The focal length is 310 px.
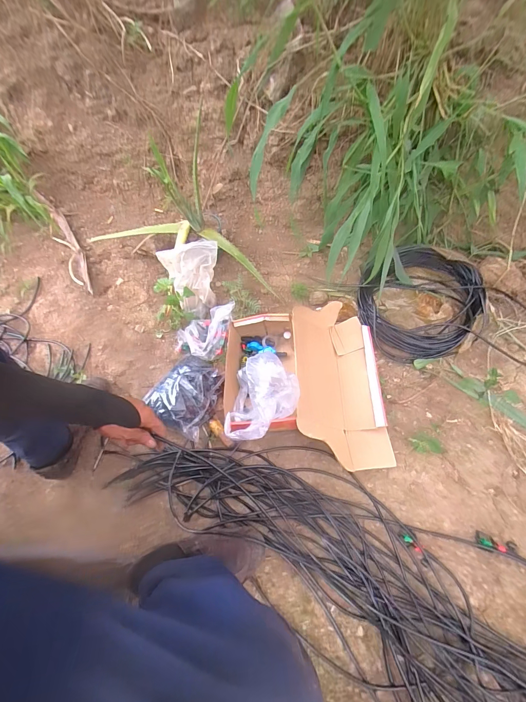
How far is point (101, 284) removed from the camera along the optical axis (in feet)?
3.467

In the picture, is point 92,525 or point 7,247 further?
point 7,247

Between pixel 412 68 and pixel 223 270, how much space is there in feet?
2.324

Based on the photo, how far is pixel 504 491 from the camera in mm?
681

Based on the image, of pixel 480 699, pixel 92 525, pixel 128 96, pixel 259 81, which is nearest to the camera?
pixel 480 699

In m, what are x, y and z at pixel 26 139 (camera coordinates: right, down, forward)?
(-0.863, -0.775, 1.149)

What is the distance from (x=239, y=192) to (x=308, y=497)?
37.76 inches

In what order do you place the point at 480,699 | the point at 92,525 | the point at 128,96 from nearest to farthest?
1. the point at 480,699
2. the point at 92,525
3. the point at 128,96

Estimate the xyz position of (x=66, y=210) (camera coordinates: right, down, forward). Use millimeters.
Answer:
(-759, -543, 1214)

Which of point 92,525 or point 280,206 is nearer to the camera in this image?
point 92,525

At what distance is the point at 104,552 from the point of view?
2.205 feet

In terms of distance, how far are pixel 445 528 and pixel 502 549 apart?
10.4 cm

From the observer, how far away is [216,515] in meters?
0.682

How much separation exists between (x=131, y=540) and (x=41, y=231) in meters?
1.089

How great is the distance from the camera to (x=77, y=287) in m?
1.031

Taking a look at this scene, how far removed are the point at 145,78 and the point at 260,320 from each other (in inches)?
35.09

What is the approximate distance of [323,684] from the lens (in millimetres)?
559

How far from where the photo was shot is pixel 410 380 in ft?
2.699

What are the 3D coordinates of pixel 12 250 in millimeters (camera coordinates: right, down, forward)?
(-888, -355, 1112)

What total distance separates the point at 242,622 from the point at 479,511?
632 millimetres

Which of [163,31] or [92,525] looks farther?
[163,31]

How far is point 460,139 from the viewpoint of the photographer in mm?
858

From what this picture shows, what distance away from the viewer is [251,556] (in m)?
0.602
